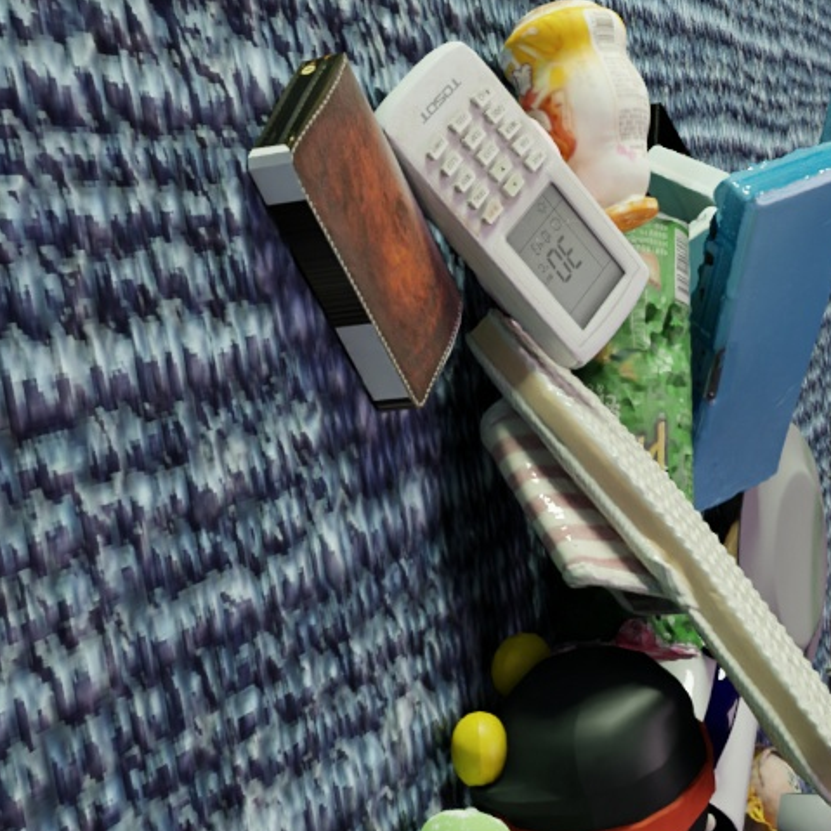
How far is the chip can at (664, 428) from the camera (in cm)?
78.7
